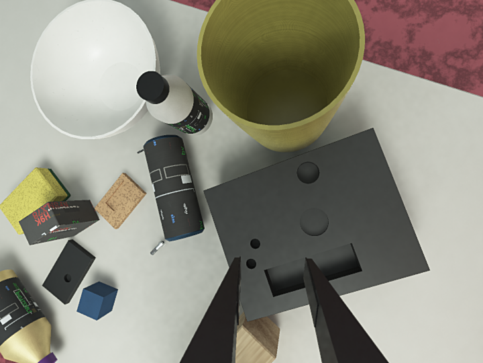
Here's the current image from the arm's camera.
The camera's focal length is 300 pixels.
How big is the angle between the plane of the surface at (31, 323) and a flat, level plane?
Approximately 75°
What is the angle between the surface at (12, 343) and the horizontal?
Approximately 20°
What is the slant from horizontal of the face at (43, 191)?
Approximately 0°
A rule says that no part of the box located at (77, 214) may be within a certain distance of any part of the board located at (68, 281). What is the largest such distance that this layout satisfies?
Approximately 0.6 centimeters
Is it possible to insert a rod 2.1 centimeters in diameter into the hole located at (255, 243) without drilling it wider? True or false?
False
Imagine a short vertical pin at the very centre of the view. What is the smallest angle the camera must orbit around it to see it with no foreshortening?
Approximately 79°
